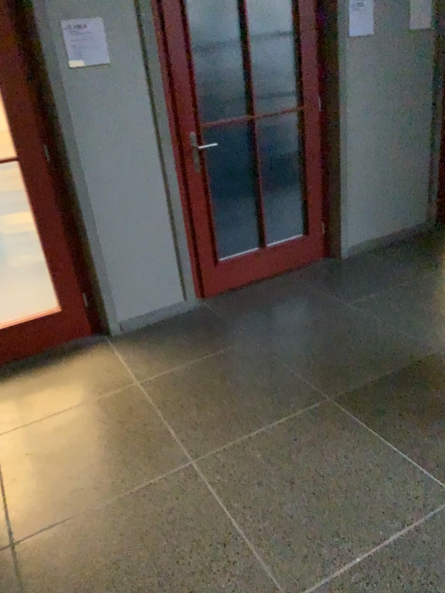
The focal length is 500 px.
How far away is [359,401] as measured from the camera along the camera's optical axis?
2188mm

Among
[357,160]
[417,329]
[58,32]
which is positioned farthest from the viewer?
[357,160]

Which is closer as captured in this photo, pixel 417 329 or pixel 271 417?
pixel 271 417

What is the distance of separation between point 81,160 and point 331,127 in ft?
5.68

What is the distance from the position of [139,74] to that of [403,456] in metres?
2.27

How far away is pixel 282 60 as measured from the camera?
126 inches

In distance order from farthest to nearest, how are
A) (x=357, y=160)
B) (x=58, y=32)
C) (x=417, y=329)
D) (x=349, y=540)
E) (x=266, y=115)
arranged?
(x=357, y=160)
(x=266, y=115)
(x=417, y=329)
(x=58, y=32)
(x=349, y=540)

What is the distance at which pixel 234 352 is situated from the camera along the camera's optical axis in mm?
2697

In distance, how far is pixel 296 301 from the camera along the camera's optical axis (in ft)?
10.4

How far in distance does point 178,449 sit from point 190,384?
469 millimetres

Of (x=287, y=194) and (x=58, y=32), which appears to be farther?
(x=287, y=194)

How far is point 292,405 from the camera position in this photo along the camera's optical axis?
2.22 m

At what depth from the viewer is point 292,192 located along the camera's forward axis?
3.78 m

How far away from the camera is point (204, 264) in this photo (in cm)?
333

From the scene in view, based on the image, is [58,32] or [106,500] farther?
[58,32]

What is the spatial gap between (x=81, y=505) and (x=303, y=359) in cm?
126

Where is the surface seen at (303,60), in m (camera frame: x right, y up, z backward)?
(0.53, 1.48, -3.20)

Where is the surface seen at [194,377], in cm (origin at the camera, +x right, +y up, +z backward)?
(-14, -45, -252)

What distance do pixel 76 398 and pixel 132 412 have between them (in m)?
0.34

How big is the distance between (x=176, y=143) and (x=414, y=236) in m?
2.19

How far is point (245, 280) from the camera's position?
3508 mm

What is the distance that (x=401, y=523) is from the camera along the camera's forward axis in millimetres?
1582

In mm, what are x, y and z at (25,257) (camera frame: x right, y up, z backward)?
(-1093, 184, -2762)
